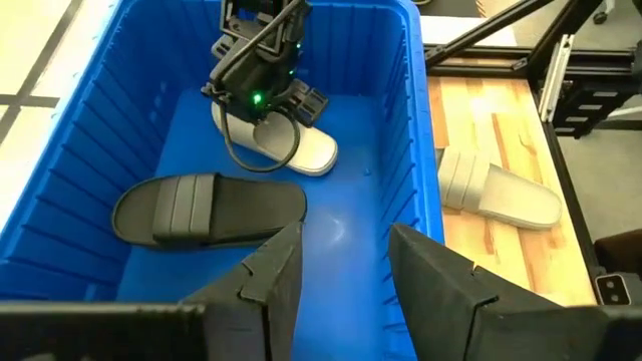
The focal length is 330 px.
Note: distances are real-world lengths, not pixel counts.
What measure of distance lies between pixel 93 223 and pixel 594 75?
3.030 ft

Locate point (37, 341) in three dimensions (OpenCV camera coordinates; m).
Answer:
(-0.032, 0.018, 0.036)

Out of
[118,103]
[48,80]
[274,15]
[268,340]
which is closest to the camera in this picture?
[268,340]

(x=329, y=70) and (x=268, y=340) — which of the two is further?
(x=329, y=70)

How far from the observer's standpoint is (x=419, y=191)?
1.126 ft

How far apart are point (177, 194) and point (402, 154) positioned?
29.5 cm

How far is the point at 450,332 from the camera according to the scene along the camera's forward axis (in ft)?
0.219

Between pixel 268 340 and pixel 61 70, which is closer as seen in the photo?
pixel 268 340

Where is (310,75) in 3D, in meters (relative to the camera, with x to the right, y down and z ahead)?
(-0.023, -0.199, 0.598)

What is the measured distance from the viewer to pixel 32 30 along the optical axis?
6.412 feet

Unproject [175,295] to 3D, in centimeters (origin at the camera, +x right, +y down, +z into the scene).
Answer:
(-21.8, 16.5, 47.6)

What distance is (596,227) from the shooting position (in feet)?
4.566

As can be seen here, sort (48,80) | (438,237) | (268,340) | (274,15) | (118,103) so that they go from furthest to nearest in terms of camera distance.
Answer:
(48,80), (118,103), (274,15), (438,237), (268,340)

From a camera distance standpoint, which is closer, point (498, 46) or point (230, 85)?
point (230, 85)

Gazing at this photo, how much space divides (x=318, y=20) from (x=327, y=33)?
2.6cm

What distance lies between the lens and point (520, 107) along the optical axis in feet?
2.080

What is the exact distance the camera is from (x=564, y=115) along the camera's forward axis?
29.19 inches

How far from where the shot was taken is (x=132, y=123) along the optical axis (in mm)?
490

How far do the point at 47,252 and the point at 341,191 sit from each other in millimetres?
393

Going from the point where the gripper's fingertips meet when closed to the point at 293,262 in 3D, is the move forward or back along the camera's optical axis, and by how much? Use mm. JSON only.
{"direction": "back", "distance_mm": 26}

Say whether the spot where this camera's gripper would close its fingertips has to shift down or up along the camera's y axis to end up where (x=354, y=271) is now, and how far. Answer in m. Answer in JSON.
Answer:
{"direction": "down", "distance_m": 0.114}

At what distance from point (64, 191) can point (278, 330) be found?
0.417 m

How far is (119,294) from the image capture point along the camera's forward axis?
1.558 ft

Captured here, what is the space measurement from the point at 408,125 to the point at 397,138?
0.052 metres

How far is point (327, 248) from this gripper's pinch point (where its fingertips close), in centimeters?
40.8

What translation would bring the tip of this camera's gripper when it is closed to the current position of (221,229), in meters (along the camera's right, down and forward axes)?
(-0.146, 0.042, 0.326)

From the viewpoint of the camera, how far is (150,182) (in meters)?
0.444
